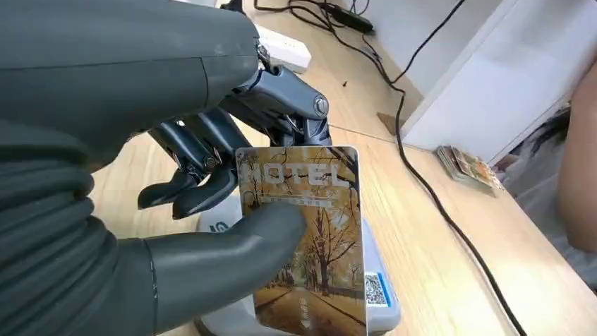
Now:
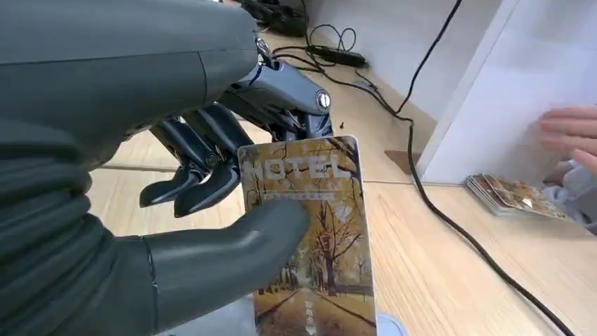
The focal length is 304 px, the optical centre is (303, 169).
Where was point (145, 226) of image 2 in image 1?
hidden
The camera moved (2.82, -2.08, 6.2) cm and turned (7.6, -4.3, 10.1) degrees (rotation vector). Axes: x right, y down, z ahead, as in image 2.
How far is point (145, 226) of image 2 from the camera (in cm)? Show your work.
Match in image 1: hidden, so can't triangulate
Depth: about 18.7 cm
